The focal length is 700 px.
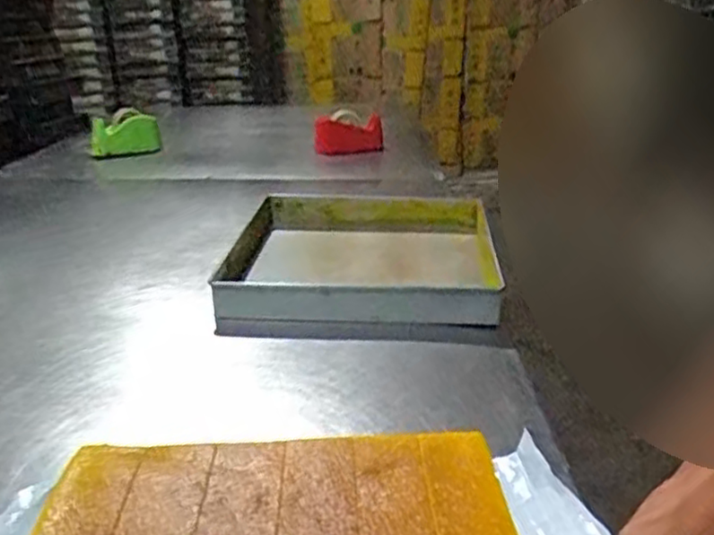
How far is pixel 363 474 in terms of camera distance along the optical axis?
690 mm

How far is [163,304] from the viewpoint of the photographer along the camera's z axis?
1142mm

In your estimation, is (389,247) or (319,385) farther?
(389,247)

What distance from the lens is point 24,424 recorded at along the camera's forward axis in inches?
32.99

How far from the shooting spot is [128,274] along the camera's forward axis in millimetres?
1225

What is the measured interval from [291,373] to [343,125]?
1366mm

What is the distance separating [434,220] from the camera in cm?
144.9

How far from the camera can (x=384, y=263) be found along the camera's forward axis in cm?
134.3

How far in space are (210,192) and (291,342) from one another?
0.819m

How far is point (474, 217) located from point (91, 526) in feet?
3.379

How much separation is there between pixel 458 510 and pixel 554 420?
22.1 centimetres

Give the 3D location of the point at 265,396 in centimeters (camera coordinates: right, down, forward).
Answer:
(-11.9, 16.6, 89.9)

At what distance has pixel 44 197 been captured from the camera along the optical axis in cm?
148.8

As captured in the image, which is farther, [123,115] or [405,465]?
[123,115]

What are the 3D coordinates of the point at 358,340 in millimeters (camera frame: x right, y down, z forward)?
(2, 106, 1011)

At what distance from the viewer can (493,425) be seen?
81.8 centimetres

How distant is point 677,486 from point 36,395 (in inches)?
30.01

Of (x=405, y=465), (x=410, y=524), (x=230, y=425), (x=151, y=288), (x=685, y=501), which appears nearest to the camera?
(x=685, y=501)

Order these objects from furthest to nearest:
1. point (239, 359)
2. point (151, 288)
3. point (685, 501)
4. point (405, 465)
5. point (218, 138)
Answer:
point (218, 138) → point (151, 288) → point (239, 359) → point (405, 465) → point (685, 501)

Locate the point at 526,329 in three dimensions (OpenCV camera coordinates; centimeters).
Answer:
(24.5, 9.0, 101.0)

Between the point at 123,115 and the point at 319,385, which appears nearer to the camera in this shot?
the point at 319,385

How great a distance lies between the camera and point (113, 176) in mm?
1721

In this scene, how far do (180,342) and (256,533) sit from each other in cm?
46.8
